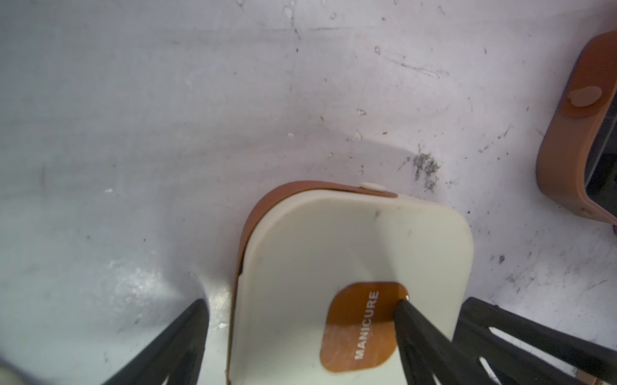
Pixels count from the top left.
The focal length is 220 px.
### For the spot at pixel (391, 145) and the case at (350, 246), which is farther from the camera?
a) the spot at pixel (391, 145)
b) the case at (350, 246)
a

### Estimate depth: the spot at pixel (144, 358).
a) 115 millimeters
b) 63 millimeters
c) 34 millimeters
b

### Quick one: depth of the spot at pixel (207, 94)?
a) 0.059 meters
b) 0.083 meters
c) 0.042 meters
b

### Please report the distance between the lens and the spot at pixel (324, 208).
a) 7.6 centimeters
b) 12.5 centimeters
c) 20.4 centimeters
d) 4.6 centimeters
a

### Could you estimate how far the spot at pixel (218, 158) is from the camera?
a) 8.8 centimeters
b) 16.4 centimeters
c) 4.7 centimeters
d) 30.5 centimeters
a

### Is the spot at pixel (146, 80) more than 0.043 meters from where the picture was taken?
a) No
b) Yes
b

